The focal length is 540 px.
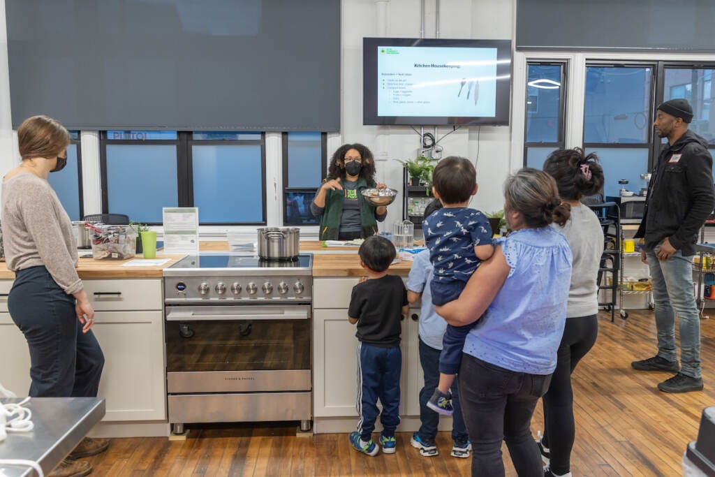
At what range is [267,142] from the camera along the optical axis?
16.8ft

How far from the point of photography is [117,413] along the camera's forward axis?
8.56ft

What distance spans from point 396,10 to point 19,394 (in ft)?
13.7

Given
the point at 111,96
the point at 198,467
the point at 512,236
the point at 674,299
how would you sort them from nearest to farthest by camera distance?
the point at 512,236 → the point at 198,467 → the point at 674,299 → the point at 111,96

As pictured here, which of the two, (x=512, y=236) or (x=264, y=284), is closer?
(x=512, y=236)

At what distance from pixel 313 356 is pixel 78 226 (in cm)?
163

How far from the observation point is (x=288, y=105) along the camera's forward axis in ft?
16.4

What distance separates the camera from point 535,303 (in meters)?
1.49

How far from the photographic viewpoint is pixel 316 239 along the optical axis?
5137mm

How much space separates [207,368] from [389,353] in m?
0.88

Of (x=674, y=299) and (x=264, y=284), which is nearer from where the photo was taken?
(x=264, y=284)

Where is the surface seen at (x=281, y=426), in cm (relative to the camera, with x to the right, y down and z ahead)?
(-39, 97, 279)

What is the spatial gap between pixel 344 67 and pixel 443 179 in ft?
11.9

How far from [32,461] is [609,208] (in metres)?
5.03

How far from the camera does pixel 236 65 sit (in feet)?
16.2

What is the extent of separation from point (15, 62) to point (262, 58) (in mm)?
2160

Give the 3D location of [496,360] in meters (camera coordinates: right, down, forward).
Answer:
(0.39, 0.34, 1.51)

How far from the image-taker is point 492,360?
1.52 meters

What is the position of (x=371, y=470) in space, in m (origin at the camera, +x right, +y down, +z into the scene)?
(0.06, 1.02, 2.38)

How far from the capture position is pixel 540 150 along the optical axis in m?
5.51

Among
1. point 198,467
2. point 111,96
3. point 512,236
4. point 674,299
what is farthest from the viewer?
point 111,96

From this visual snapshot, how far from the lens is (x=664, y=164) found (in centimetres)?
325
